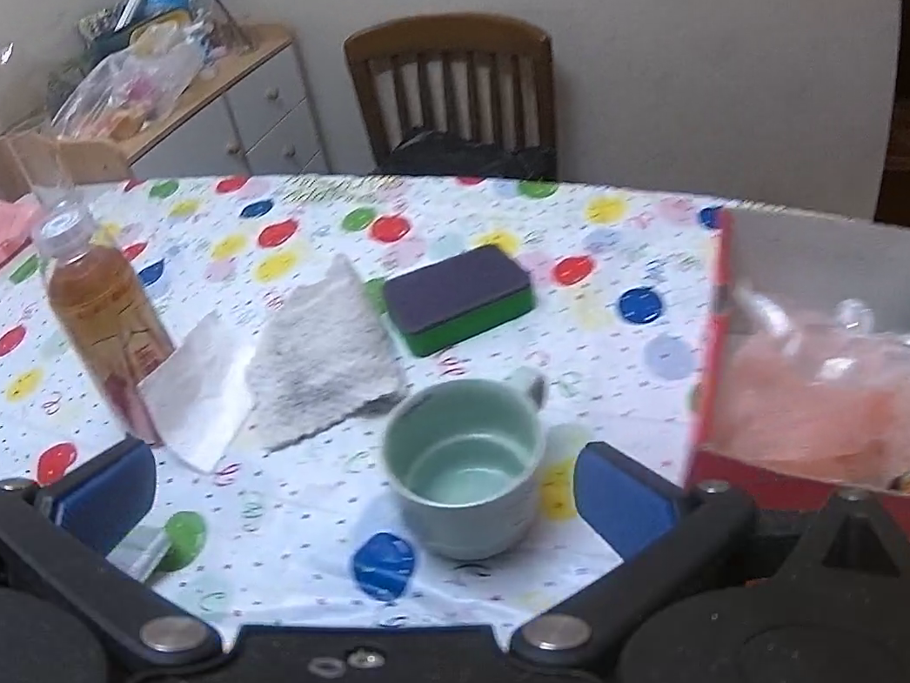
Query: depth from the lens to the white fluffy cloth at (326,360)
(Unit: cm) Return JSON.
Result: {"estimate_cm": 45.8}
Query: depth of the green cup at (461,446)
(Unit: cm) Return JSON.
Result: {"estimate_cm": 37.7}
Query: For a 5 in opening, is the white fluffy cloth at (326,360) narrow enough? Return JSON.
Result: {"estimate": true}
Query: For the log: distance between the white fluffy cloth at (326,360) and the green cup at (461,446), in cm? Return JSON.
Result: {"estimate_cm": 12.6}
